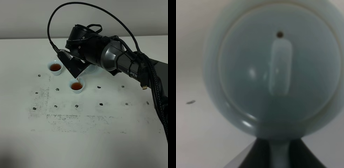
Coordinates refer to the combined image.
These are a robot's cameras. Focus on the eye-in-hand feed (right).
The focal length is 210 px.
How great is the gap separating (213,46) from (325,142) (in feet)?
0.881

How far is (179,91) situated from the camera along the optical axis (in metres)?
0.259

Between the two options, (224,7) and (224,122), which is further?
(224,122)

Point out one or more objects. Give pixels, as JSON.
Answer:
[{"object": "blue porcelain teapot", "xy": [280, 70]}]

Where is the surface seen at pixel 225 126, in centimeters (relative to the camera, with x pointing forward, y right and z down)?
(38.1, -6.2, 7.6)

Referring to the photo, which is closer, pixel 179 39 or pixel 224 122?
pixel 179 39

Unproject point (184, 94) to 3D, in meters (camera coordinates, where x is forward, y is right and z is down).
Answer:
(0.266, -0.093, 0.013)

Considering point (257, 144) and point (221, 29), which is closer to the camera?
point (257, 144)

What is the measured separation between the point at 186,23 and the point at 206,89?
90 millimetres

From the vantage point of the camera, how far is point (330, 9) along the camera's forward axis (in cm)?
23.1

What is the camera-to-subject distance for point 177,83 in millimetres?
246

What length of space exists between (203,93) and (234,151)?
271 mm

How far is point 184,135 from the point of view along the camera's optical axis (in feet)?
1.153

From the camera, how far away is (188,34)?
0.197m

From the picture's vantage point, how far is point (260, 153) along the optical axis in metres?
0.094

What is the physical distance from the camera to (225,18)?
0.196 metres

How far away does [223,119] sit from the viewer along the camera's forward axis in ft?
1.170

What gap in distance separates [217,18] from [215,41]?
23mm
